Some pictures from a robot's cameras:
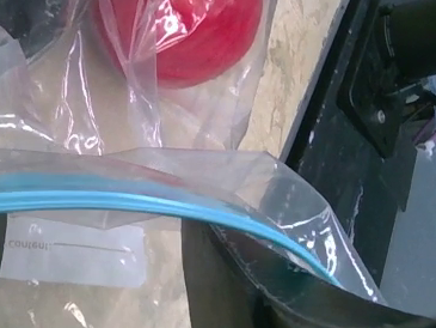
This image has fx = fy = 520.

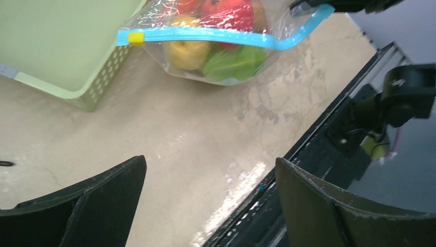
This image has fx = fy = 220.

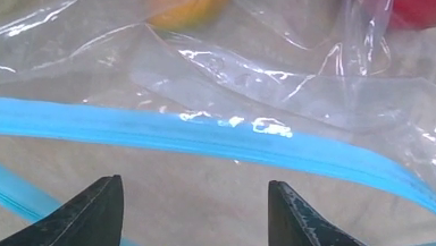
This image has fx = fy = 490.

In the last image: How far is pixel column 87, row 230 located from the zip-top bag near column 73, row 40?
0.140 m
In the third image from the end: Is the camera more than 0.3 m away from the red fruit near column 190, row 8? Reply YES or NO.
NO
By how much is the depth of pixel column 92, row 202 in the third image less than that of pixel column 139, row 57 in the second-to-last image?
0.246 m
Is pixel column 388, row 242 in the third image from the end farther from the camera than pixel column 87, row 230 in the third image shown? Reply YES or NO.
YES
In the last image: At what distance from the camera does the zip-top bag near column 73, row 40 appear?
0.228 m
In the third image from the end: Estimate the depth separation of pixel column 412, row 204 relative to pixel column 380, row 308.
0.375 m
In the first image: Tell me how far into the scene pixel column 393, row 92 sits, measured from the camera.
0.424 m
